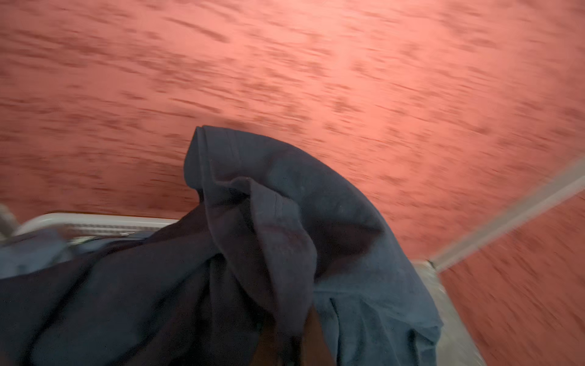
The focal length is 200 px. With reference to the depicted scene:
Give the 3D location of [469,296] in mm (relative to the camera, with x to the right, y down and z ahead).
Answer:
(601, 360, 686)

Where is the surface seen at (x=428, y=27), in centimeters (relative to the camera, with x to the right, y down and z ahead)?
(17.2, -17.9, 25.5)

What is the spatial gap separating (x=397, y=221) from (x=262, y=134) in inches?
17.78

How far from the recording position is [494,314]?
619 mm

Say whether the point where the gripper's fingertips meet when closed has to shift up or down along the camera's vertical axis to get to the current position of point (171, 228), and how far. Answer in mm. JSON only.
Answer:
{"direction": "up", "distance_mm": 24}

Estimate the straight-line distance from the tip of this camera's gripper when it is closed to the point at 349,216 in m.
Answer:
0.065

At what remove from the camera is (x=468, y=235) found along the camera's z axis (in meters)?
0.685

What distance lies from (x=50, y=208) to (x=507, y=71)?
0.825m

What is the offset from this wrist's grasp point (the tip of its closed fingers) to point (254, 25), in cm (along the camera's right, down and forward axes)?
(-4.1, -21.8, 14.2)

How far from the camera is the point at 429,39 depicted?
26.4 cm

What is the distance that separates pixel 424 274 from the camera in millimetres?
705

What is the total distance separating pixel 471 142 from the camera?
397 mm

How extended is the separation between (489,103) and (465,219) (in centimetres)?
39.8

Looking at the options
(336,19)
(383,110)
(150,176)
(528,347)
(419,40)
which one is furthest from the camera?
(528,347)

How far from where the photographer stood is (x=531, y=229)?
56.7 centimetres

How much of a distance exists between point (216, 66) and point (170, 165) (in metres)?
0.187

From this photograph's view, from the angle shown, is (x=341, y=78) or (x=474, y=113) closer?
(x=341, y=78)

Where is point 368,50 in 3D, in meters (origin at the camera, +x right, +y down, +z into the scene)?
(0.101, -0.158, 0.265)

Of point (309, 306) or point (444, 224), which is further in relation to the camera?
point (444, 224)

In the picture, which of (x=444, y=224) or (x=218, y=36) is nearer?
(x=218, y=36)

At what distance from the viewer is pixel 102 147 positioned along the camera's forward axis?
0.322m

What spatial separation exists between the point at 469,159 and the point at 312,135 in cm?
35.0

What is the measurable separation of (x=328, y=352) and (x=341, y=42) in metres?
0.291

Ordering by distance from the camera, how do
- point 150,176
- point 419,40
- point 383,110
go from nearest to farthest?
point 419,40, point 383,110, point 150,176

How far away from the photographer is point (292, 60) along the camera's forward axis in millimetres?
265

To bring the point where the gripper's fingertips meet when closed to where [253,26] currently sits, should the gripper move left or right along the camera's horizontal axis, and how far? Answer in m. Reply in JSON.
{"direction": "left", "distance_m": 0.041}

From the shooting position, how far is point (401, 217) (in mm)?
555
